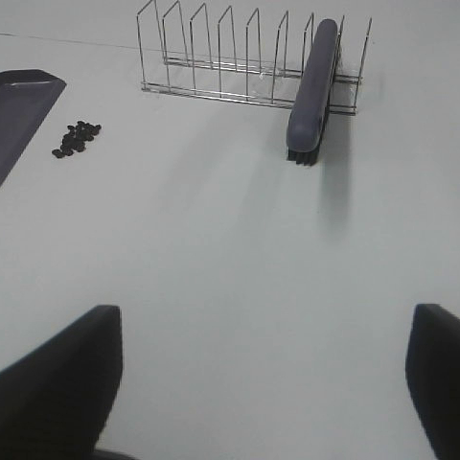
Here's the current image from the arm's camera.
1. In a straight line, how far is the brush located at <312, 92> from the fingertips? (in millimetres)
359 millimetres.
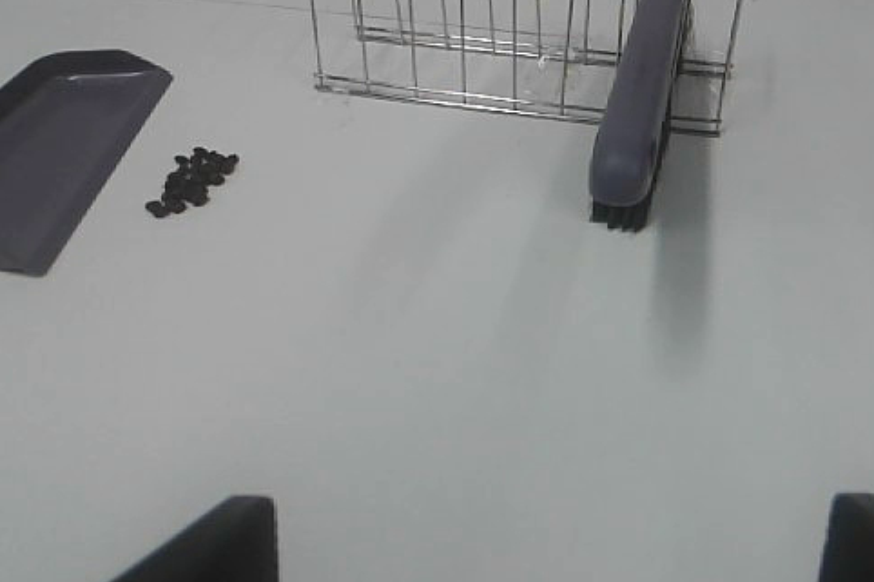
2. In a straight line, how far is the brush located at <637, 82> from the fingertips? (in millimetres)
371 millimetres.
